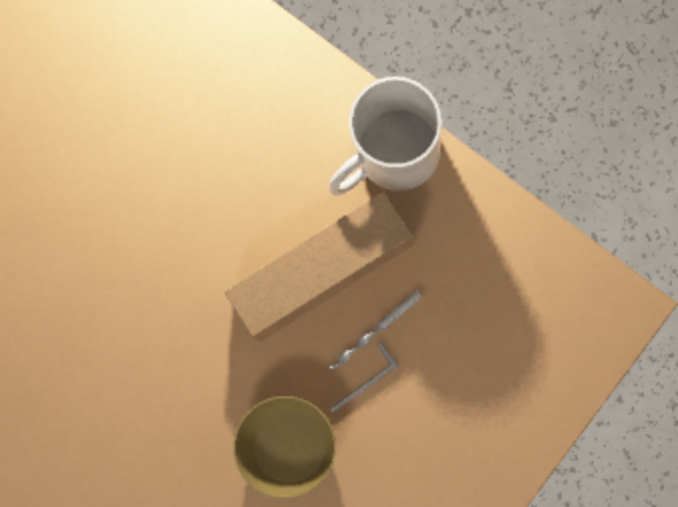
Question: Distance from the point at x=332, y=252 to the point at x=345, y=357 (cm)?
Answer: 10.4cm

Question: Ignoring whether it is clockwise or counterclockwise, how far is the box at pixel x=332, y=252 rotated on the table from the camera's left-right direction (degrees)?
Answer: 32 deg

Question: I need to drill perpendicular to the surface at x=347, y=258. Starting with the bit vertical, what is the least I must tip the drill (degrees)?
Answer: 0 deg

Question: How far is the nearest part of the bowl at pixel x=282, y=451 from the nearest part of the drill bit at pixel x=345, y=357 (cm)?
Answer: 4.3cm

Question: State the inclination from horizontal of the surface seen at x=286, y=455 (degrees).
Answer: 0 deg

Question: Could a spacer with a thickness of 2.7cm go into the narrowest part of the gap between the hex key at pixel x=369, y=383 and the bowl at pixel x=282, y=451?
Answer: no

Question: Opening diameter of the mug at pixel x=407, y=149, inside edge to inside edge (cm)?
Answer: 7.7cm

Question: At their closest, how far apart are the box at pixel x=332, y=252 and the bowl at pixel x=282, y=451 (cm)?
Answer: 5.8cm

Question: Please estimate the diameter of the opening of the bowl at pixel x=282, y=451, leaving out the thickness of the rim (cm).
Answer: 9.1cm

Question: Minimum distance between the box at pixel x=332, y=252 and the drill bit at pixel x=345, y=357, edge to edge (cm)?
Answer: 3.9cm

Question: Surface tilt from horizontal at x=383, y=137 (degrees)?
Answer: 0 deg

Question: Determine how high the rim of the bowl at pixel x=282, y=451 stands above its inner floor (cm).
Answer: 3.6cm

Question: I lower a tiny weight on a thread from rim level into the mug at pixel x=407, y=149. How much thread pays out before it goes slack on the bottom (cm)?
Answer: 9.4cm

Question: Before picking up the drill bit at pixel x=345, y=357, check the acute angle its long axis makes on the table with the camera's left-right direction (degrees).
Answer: 40 deg

